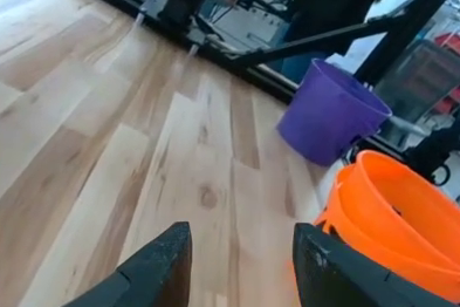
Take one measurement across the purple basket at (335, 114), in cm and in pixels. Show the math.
True span ≈ 11.5 cm
Opposite edges: (297, 92), (357, 140)
Apparent span = √((357 − 297)² + (140 − 92)²) = 77 px
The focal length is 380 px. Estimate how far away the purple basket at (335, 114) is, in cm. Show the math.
Depth = focal length × true span / apparent span = 380 × 11.5 / 77 = 56.8 cm
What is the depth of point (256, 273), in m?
0.329
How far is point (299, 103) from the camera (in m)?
0.576
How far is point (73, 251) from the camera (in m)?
0.251
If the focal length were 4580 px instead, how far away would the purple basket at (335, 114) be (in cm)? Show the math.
Depth = focal length × true span / apparent span = 4580 × 11.5 / 77 = 684.0 cm
